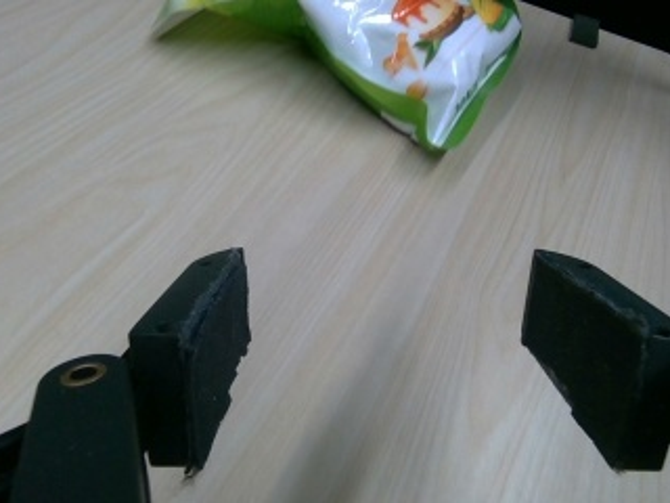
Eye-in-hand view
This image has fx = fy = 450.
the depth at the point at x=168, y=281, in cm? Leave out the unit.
18
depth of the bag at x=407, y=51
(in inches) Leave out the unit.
9
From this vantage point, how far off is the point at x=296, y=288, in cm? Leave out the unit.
18
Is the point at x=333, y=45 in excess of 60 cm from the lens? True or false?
False.
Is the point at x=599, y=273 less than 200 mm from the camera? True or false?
True.
